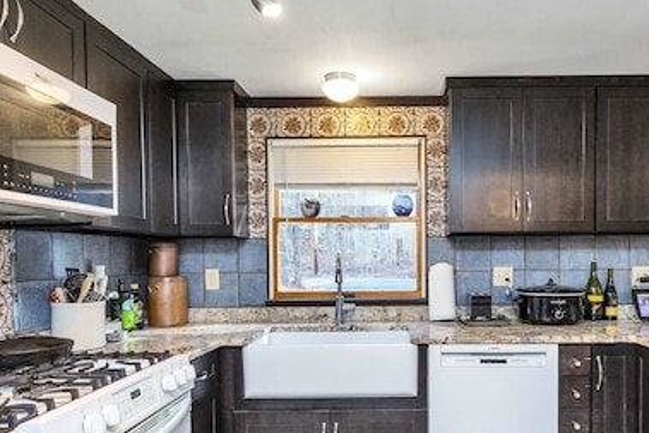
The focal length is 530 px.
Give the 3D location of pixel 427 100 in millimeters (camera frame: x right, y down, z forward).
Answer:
(605, -666, 3085)

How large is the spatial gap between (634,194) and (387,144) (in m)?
1.38

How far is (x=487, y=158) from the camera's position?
2735 millimetres

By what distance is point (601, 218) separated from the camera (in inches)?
104

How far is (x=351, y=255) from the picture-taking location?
314 cm

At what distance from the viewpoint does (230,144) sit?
2.95m

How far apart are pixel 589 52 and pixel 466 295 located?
1.41 metres

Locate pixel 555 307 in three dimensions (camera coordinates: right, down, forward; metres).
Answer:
(1.17, 0.46, 2.52)

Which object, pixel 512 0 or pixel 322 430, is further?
pixel 322 430

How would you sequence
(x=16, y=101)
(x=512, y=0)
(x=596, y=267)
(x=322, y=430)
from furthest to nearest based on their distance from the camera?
(x=596, y=267), (x=322, y=430), (x=512, y=0), (x=16, y=101)

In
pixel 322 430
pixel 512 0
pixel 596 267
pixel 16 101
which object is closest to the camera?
pixel 16 101

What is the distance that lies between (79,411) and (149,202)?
4.68 ft

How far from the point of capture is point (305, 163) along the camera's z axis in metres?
3.20

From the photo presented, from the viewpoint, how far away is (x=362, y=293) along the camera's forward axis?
3063mm

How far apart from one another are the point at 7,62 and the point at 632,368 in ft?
8.35

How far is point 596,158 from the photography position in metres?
2.65

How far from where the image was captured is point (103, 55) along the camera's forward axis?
90.9 inches

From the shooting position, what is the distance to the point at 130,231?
2547mm

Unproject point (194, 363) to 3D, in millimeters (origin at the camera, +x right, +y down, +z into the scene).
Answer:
(-521, 608, 2213)

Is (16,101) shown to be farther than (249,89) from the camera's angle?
No

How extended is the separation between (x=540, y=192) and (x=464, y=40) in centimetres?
92

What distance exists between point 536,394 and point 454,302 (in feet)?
2.45
